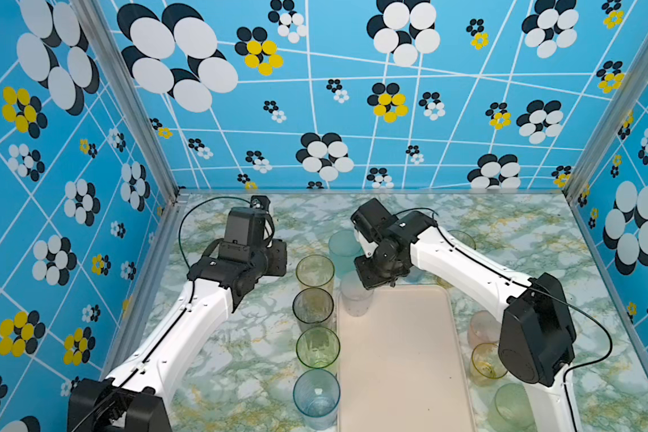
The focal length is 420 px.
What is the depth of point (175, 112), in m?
1.064
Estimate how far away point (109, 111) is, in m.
0.960
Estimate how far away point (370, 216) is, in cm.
74.3
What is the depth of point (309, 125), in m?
1.104
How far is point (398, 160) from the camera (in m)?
1.197
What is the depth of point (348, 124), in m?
1.101
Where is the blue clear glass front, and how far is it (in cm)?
(316, 398), 85.5 cm
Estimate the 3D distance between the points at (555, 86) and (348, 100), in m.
0.503
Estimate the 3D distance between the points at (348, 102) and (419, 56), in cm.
20.1
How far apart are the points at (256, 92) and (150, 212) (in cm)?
45.8
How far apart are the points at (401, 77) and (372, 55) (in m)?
0.089
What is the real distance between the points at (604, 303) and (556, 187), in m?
0.402
